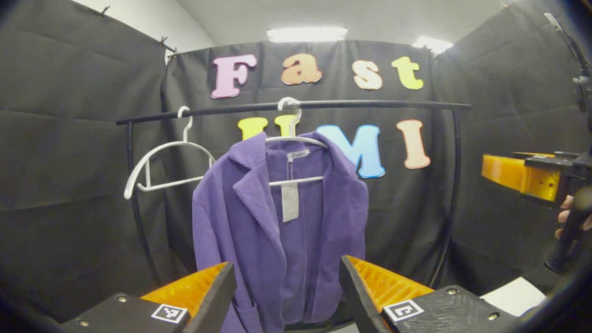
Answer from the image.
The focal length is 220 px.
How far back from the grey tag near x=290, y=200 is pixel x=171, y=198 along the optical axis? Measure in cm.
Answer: About 55.5cm.
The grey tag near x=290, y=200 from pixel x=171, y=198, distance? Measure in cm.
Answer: About 86.4cm.
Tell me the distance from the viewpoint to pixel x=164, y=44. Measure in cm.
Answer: About 112.6cm.
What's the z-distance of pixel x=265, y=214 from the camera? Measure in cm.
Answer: About 35.1cm.
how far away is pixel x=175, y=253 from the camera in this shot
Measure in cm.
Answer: About 103.4cm.
